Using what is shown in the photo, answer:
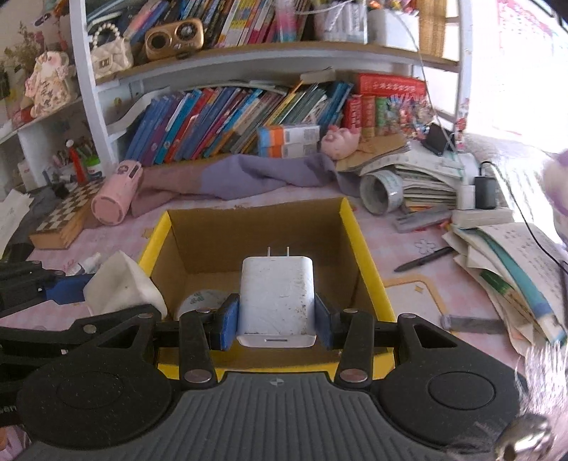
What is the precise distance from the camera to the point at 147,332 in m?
0.08

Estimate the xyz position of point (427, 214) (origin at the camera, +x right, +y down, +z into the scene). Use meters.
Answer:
(0.300, -0.044, 0.459)

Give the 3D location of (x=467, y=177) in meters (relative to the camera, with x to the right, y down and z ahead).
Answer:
(0.391, -0.119, 0.426)

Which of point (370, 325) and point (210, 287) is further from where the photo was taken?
point (210, 287)

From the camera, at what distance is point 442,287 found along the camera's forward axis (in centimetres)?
34.5

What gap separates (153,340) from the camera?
8.0 centimetres

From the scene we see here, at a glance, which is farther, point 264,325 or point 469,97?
point 469,97

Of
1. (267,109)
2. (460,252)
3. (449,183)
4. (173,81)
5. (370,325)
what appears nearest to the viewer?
(370,325)

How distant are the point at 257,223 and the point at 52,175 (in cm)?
93.7

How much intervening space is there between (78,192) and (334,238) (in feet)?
2.37

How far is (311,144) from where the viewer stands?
631mm

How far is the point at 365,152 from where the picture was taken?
0.59 m

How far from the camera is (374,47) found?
1.473 feet

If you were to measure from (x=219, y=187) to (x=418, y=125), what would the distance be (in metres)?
0.53

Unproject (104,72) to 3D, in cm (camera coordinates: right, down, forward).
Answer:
(-42.0, -40.4, 46.1)

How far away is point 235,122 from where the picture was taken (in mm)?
642

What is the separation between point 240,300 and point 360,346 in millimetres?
78

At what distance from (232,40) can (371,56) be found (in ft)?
1.18

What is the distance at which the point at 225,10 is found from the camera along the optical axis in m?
0.46

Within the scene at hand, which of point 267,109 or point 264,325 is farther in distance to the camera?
point 267,109

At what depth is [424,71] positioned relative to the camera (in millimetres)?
666

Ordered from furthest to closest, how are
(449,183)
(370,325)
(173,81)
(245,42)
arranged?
(173,81) → (245,42) → (449,183) → (370,325)

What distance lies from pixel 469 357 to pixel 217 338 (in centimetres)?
8.5
